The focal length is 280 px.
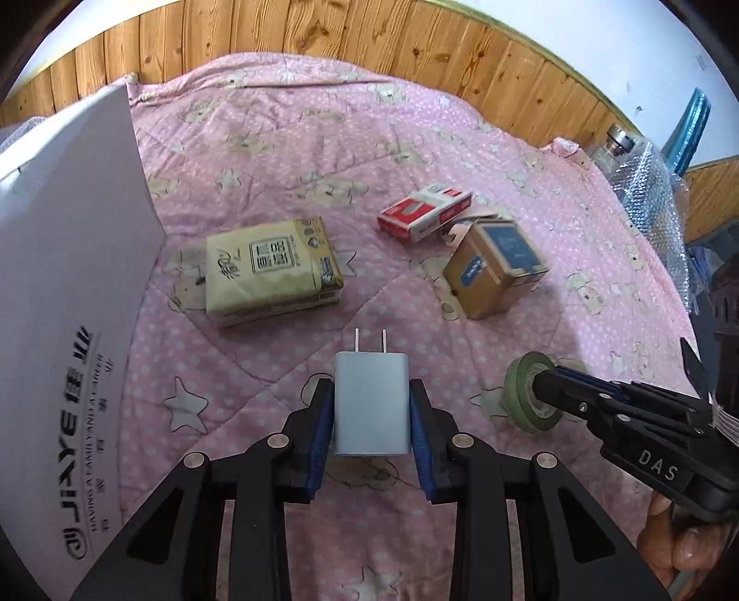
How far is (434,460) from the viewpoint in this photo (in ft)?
0.24

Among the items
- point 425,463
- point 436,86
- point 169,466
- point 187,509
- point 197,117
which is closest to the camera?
point 187,509

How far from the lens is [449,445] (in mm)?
76

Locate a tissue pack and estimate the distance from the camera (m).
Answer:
[270,271], 0.141 m

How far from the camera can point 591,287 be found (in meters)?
0.25

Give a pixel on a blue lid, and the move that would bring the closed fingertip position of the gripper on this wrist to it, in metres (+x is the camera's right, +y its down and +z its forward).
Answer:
(511, 247), offset (0.091, -0.077, 0.031)

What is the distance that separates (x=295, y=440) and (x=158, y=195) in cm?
24.2

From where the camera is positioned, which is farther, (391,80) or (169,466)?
(391,80)

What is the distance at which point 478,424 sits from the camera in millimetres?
145

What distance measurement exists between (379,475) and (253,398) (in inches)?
2.87

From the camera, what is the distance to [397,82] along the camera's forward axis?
0.35m

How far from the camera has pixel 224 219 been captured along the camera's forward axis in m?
0.18

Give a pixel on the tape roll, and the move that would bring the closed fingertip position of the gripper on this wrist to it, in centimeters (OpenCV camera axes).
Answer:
(524, 393), offset (8.4, 0.8, 0.2)

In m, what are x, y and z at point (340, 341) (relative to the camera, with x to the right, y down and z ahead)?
(-0.016, 0.016, 0.156)

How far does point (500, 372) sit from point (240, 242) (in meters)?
0.18

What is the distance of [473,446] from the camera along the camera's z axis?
0.07 metres

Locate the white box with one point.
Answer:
(69, 296)

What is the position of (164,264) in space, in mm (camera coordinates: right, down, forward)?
(-139, -33, 154)

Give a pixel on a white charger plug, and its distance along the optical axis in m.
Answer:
[372, 407], 0.106 m

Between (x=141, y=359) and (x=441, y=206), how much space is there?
22.2cm

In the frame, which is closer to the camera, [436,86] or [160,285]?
[160,285]

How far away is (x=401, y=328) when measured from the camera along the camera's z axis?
16.6 centimetres
